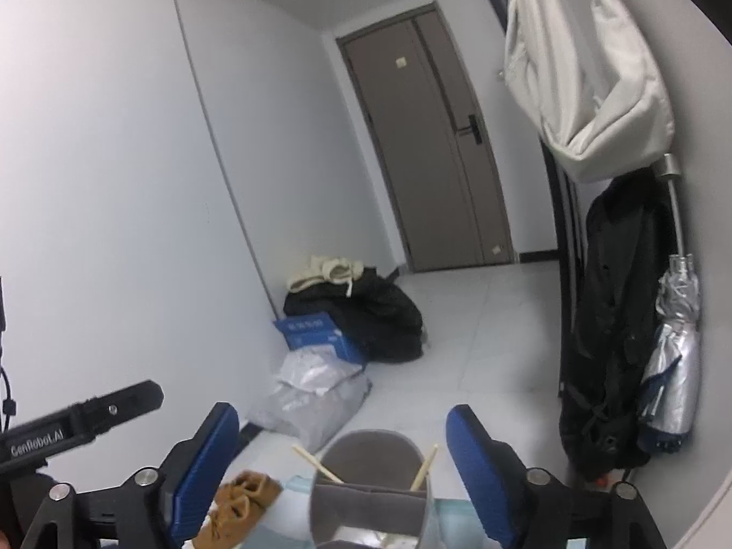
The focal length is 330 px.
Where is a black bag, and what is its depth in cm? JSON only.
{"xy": [379, 318], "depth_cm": 138.3}
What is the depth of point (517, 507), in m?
0.07
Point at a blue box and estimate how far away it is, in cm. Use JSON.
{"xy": [304, 330], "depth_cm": 141.0}
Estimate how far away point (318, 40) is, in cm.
187.6
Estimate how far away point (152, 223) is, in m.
0.97
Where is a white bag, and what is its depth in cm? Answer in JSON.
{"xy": [598, 137], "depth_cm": 22.0}
